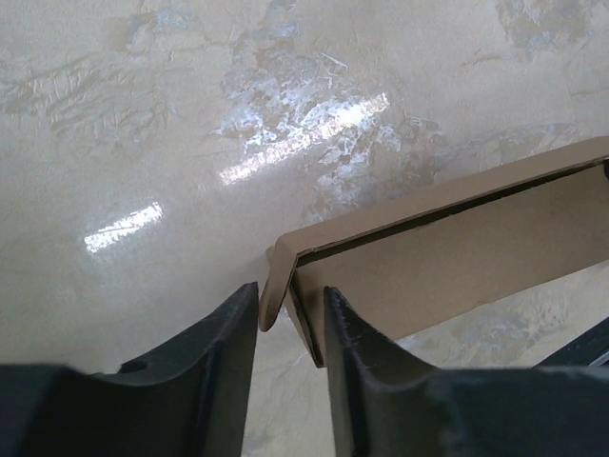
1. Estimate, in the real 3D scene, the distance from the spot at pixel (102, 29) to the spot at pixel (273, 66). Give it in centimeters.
about 10.8 centimeters
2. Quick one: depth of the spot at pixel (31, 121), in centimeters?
about 22.5 centimeters
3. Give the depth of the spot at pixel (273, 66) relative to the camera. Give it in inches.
about 9.8 inches
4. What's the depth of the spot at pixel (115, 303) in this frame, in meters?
about 0.237 meters
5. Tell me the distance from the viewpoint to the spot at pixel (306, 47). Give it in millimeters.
about 252 millimeters
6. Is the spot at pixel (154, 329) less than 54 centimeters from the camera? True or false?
true
